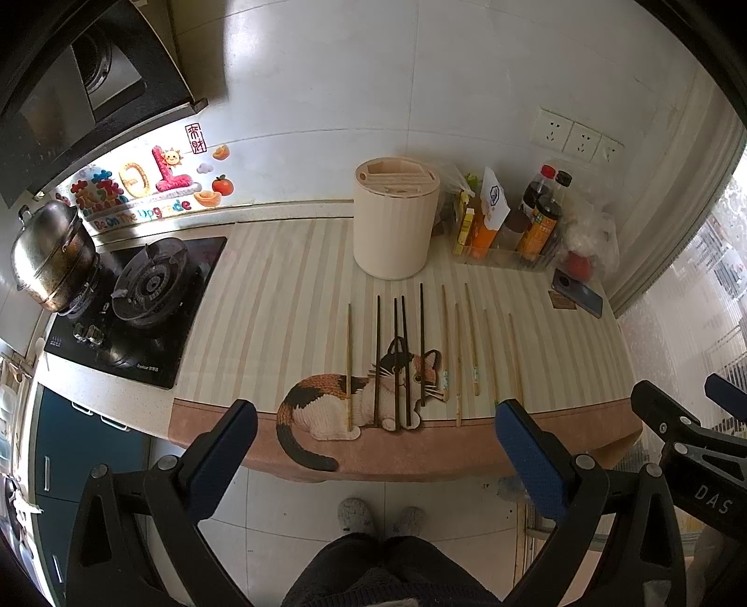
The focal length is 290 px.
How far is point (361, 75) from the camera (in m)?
0.357
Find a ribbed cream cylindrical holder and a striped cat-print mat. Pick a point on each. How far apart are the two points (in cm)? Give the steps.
Ribbed cream cylindrical holder: at (396, 216), depth ≈ 41.0 cm
Striped cat-print mat: at (279, 299), depth ≈ 51.5 cm
Offset in the image plane ≈ 24.1 cm
Depth offset = 51.5 − 41.0 = 10.5 cm
Straight-line distance = √(offset in the image plane² + depth offset²) = √(24.1² + 10.5²) = 26.3 cm
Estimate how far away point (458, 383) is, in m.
0.436
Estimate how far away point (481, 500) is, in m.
0.934
